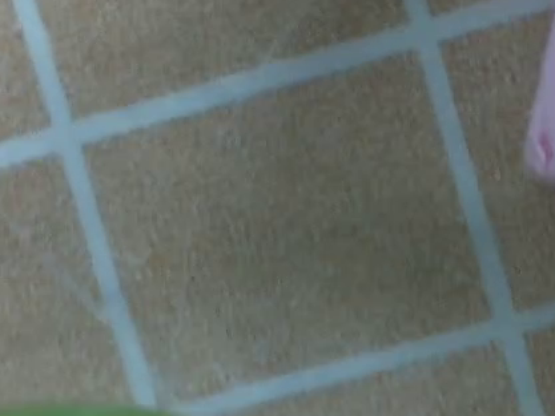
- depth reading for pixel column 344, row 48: 15 centimetres
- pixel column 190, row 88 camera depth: 16 centimetres
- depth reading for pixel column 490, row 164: 15 centimetres
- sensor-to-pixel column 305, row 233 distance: 15 centimetres
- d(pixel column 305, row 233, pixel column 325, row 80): 2 centimetres
